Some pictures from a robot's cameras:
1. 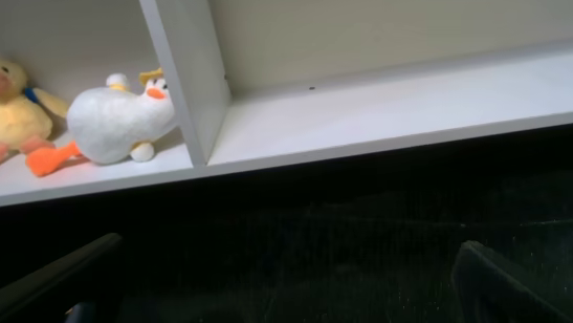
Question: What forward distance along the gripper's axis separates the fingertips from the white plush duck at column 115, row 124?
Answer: 8.5 in

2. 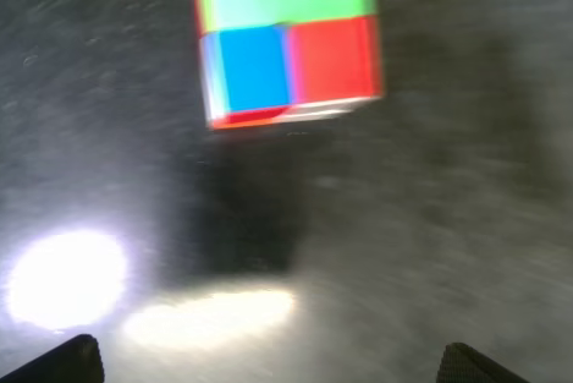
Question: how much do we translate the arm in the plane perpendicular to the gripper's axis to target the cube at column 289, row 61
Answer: Right: 0.2 in, then up: 2.4 in

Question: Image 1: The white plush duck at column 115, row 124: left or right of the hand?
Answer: Left

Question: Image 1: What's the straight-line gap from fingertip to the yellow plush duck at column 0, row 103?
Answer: 17.6 in

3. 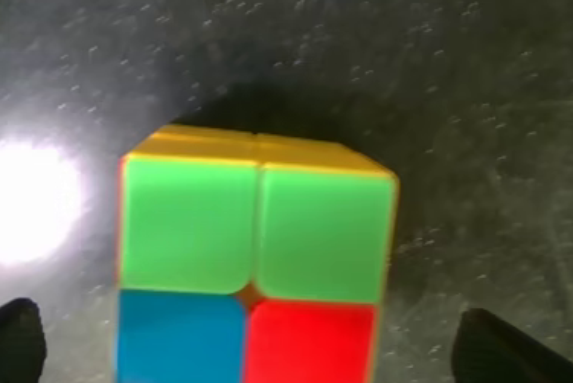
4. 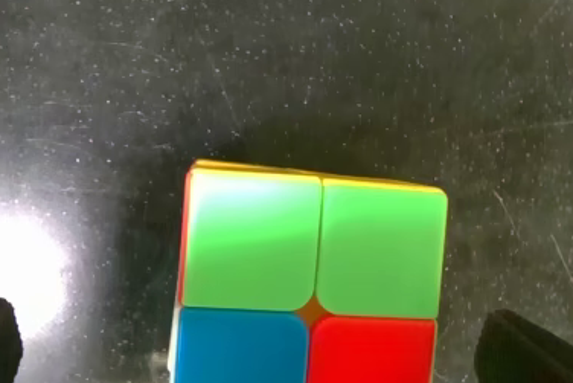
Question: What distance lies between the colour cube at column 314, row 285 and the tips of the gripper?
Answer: 0.6 in

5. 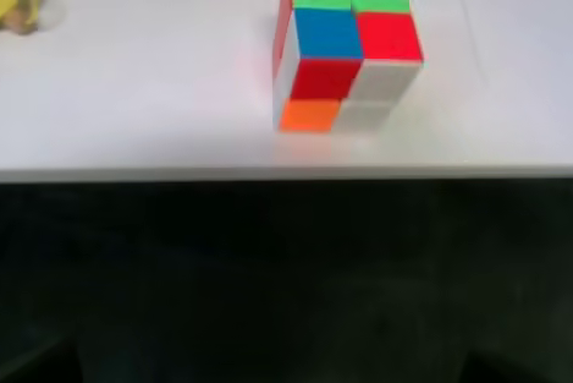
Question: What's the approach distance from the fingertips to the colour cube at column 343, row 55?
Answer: 3.4 in

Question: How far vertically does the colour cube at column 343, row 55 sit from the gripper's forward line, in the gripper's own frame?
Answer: Up: 2.3 in

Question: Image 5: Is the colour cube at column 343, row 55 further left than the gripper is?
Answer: No

